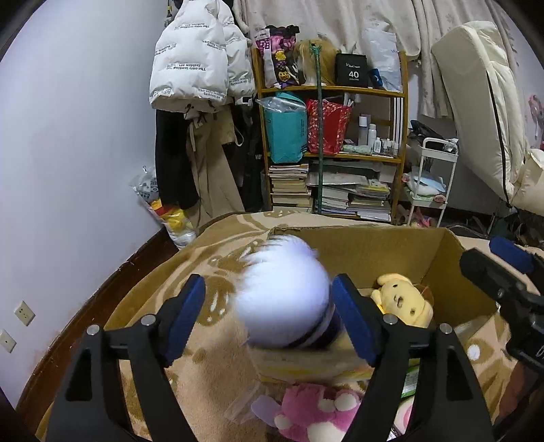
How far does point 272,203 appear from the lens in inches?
43.76

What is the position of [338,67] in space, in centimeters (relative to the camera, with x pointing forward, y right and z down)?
(71.0, 30.7, -68.4)

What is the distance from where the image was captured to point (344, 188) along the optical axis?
1005 mm

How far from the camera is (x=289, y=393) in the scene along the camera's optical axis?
0.453ft

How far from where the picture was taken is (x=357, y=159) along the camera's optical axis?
0.929 m

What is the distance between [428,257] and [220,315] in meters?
0.311

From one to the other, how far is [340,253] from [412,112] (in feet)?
3.875

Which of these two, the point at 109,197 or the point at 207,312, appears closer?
the point at 207,312

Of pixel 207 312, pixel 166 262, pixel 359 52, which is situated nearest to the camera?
pixel 207 312

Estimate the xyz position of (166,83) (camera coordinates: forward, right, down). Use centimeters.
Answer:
(48.7, -31.9, -42.8)

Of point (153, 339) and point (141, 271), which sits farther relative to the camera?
point (141, 271)

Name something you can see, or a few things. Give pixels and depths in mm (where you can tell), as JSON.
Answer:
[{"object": "white plush", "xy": [285, 289], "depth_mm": 109}, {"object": "pink plush", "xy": [316, 408]}, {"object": "tan blanket", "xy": [211, 265], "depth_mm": 371}]

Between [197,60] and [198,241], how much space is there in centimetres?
59.4

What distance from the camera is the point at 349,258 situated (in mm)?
247

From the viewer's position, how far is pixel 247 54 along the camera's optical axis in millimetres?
678

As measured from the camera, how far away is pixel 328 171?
39.70 inches

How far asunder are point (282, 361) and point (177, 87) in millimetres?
700

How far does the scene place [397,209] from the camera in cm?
99.0
